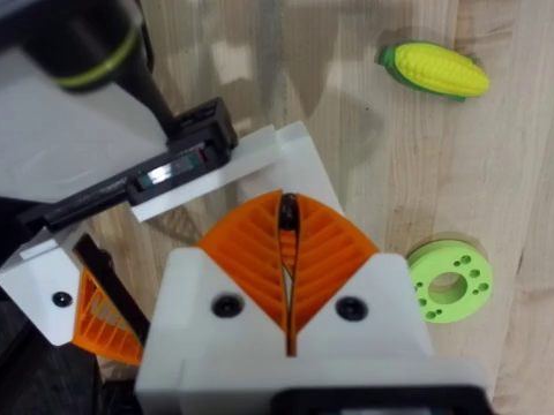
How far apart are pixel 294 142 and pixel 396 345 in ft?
0.348

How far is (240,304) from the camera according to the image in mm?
123

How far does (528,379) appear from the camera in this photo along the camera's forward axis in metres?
0.489

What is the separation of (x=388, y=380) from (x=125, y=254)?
0.362 meters

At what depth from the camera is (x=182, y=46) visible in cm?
34.1

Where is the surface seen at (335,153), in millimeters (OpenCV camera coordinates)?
(52, -48, 378)

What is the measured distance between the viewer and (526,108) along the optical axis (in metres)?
0.364

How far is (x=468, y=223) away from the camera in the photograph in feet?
1.337

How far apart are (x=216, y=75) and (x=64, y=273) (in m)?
0.207

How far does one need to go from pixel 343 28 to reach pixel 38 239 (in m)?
0.267

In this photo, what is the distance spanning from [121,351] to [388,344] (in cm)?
18.4

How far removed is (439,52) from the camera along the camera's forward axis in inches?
12.54

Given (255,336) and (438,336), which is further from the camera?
(438,336)

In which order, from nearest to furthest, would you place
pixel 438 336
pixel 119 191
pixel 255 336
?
pixel 255 336 → pixel 119 191 → pixel 438 336

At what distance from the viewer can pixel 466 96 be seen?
0.342 metres

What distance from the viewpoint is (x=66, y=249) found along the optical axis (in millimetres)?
209

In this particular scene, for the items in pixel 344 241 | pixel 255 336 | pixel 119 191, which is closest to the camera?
pixel 255 336

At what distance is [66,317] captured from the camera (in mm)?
222

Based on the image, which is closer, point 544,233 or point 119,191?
point 119,191

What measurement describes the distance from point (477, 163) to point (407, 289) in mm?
303

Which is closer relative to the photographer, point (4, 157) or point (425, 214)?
point (4, 157)

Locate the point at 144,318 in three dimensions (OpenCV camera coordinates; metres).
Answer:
(-0.078, 0.066, 0.250)

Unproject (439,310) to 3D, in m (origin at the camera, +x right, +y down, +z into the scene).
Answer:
(0.163, 0.104, 0.426)
